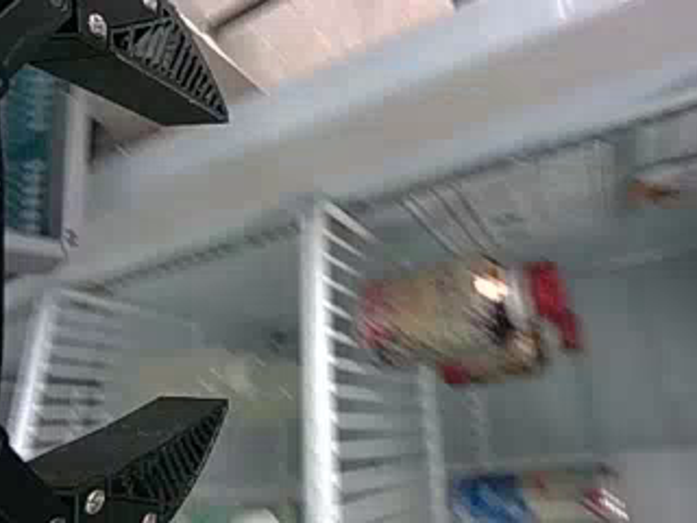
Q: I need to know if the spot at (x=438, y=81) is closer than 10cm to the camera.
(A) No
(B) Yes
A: A
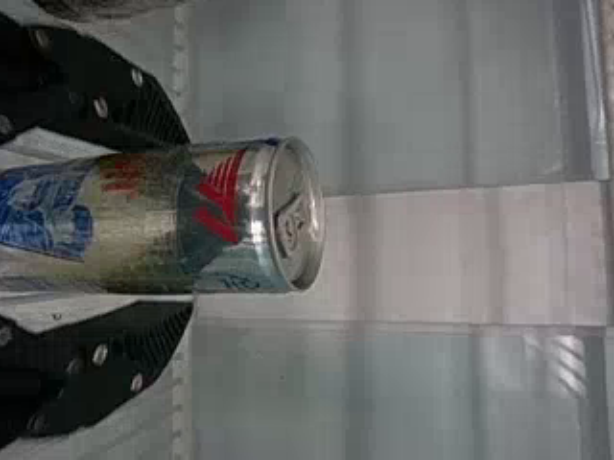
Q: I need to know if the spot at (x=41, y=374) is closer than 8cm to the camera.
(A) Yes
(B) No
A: B
